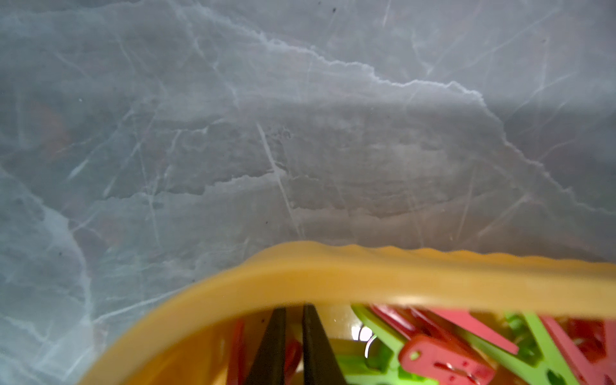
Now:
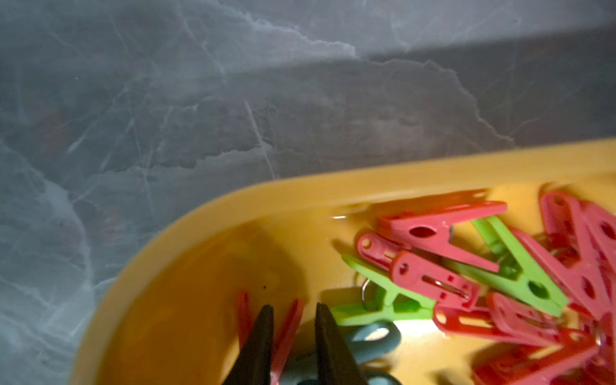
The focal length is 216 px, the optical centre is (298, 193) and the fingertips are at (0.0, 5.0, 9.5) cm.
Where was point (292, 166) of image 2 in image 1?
[307, 192]
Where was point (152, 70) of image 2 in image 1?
[160, 92]
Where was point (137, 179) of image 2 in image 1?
[142, 206]
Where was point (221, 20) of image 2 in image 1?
[234, 39]
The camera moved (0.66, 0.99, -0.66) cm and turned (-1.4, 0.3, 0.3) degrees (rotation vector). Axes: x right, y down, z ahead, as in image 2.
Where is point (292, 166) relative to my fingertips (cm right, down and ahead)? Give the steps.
Match in image 1: (307, 192)
Lens distortion: small, but non-square pixels can throw off triangulation
Depth by eye: about 10.5 cm
Right of the camera = (x - centre x) * depth / focal length = (292 - 298) * 10.5 / 216 = -0.3 cm
Down from the camera = (y - centre y) * depth / focal length = (166 - 193) * 10.5 / 216 = -1.3 cm
Offset = (right, down, depth) - fingertips = (-0.3, -1.3, 10.5) - (0.0, 5.0, 9.5) = (-0.3, -6.3, 1.0) cm
Between the fingers? no
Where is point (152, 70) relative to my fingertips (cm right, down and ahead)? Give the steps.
Match in image 1: (160, 92)
Lens distortion: small, but non-square pixels can throw off triangulation
Depth by eye: about 10.1 cm
Right of the camera: about -6.8 cm
Down from the camera: about -5.4 cm
Offset = (right, down, depth) - fingertips = (-6.8, -5.4, 10.1) - (0.0, 5.0, 9.5) = (-6.8, -10.4, 0.6) cm
Between the fingers? no
